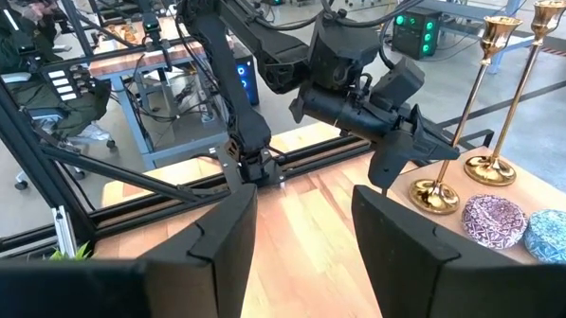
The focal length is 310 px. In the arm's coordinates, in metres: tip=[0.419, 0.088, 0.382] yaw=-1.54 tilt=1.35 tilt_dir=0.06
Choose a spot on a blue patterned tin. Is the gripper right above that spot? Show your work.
Blue patterned tin: at (556, 229)
Spot straight below the gripper: below the image
Offset right in the image ≈ 0.268 m
Offset up in the image ≈ 0.149 m
Image right, in the arm's axes = (cos(yaw), sin(yaw)) = (cos(-1.54), sin(-1.54)) = (0.031, -1.000)
Image up, in the arm's axes = (-sin(yaw), cos(yaw)) = (1.000, 0.031)
Move = offset right × image right + offset up × image up = 0.268 × (0.031, -1.000) + 0.149 × (1.000, 0.031) = (0.157, -0.263) m
New position = tip + move = (0.419, 0.088) + (0.157, -0.263) = (0.576, -0.175) m
Length of the move = √(0.157² + (-0.263)²) = 0.306 m
Lined up (within 0.02 m)? 0.306 ≥ 0.02, so no
